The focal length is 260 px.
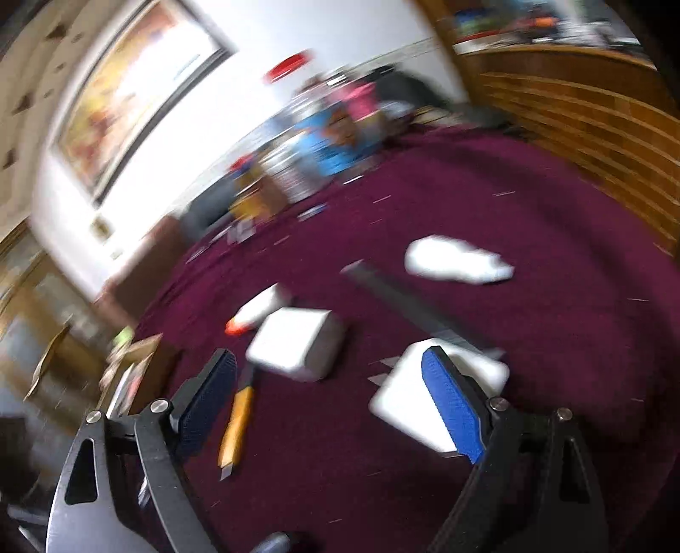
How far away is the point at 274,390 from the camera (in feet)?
0.64

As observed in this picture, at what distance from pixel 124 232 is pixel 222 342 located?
2499 mm

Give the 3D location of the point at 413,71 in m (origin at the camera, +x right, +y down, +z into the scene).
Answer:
(0.523, -1.247, 1.145)

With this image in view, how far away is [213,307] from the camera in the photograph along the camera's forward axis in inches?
14.67

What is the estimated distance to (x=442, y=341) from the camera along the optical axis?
0.13 metres

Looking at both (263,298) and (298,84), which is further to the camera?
(298,84)

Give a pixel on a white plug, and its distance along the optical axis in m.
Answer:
[408, 396], 0.113 m

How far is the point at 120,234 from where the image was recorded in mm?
1945

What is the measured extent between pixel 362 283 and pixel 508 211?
147mm

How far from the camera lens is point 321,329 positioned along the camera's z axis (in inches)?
7.08

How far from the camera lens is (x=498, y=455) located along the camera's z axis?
4.5 centimetres

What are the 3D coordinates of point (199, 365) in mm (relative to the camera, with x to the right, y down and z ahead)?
(-156, 106, 282)

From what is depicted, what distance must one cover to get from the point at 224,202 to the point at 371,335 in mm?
1608

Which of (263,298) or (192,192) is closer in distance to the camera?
(263,298)

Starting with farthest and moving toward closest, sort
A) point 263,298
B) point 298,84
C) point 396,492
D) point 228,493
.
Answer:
point 298,84
point 263,298
point 228,493
point 396,492

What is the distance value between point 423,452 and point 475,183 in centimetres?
24.7

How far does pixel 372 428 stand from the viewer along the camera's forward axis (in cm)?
13.2

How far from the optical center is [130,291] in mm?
1242
